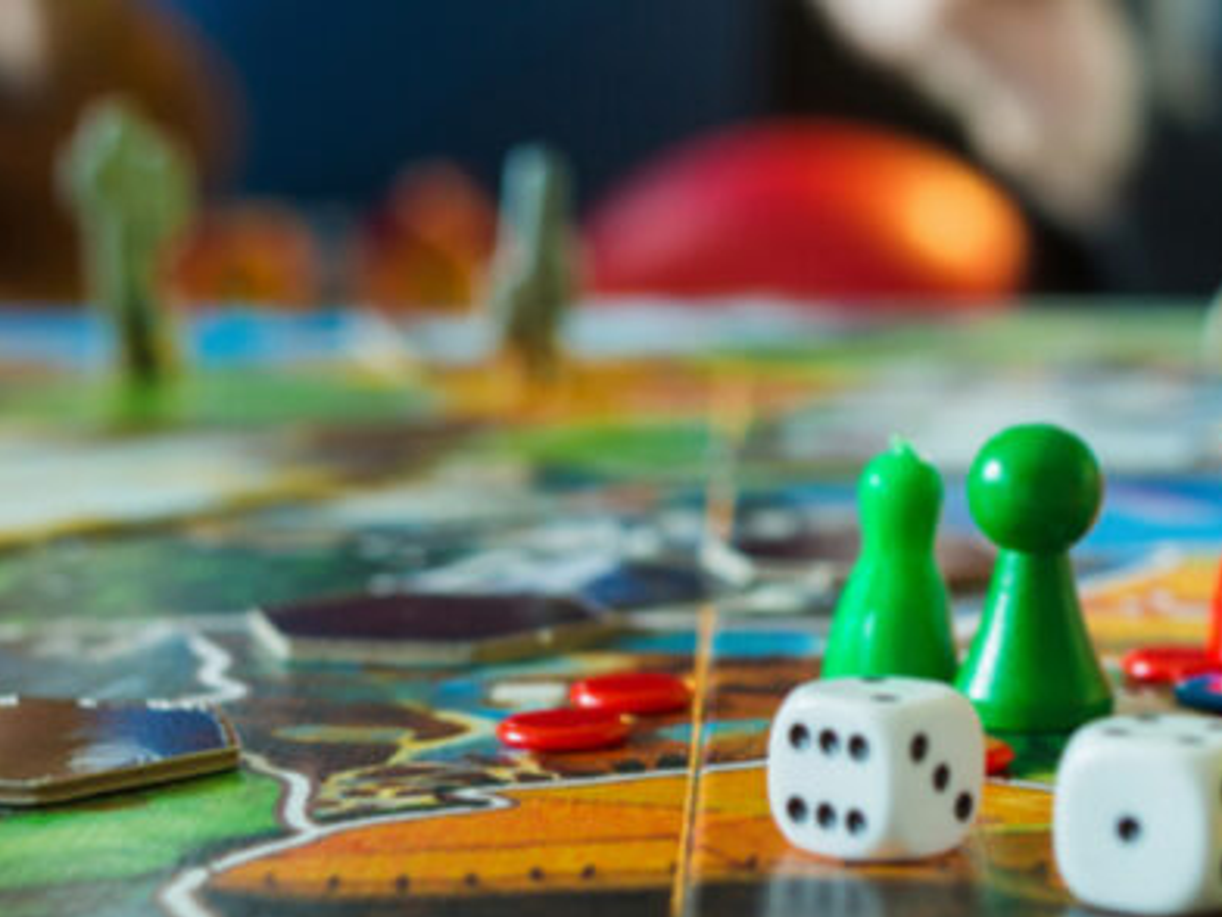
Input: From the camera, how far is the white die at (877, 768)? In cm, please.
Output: Maybe 26.9 centimetres.
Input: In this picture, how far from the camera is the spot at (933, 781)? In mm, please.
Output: That's 274 millimetres.
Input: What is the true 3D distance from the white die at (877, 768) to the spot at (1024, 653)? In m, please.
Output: 0.055 metres
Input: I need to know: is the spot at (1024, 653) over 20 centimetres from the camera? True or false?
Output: True.
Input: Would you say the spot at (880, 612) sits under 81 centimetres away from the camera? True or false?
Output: True.
